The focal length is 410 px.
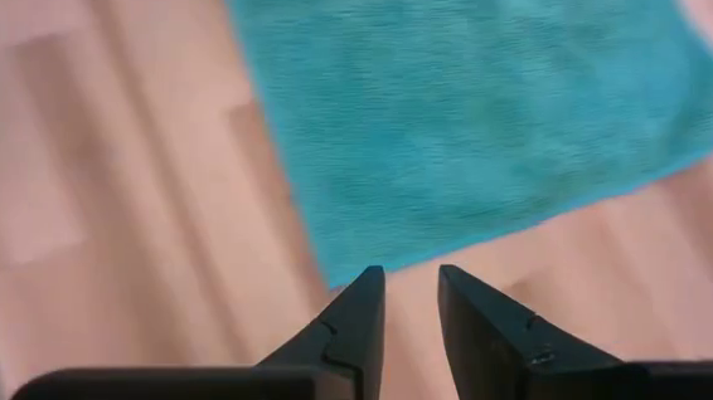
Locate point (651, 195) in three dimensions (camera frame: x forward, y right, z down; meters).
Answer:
(0.240, 0.179, -0.003)

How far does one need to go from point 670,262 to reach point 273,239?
229mm

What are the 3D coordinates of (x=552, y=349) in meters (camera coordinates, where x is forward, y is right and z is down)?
(0.061, 0.030, 0.023)

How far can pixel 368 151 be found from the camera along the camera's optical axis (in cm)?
22.6

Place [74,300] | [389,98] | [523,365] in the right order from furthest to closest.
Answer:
[389,98] > [74,300] > [523,365]

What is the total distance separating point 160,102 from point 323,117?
8.5 cm

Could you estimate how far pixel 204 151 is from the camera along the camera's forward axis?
0.216 meters

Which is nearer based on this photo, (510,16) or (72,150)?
(72,150)

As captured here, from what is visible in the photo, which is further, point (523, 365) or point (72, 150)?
point (72, 150)

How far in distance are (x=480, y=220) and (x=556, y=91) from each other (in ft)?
0.321

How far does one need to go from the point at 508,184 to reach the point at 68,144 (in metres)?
0.232

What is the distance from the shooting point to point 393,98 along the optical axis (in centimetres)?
23.4

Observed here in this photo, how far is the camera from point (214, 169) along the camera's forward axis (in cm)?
21.4

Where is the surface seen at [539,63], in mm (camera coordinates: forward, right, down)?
(250, 114, -85)

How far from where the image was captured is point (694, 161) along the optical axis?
9.77 inches

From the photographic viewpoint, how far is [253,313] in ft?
0.660

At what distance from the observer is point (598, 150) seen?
0.794ft

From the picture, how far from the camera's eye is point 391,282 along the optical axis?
212 millimetres

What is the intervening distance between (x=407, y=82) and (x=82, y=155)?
17.5 cm

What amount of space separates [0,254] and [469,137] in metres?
0.242

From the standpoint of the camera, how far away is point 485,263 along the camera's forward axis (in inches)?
8.64

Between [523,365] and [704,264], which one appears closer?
[523,365]

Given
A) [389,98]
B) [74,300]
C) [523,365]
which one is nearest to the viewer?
[523,365]
